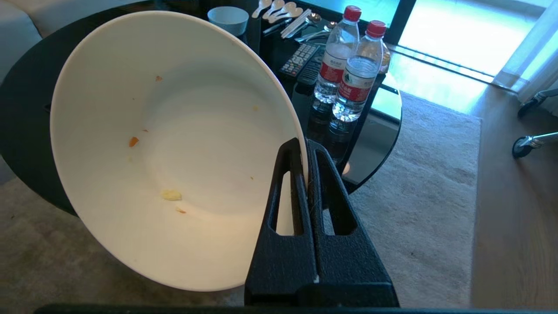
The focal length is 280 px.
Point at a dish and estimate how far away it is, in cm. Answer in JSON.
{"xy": [174, 144], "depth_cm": 17.2}
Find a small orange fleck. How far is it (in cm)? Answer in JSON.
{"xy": [134, 141], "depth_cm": 16.5}
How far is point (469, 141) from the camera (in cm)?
127.5
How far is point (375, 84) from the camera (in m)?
0.764
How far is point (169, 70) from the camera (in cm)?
14.9
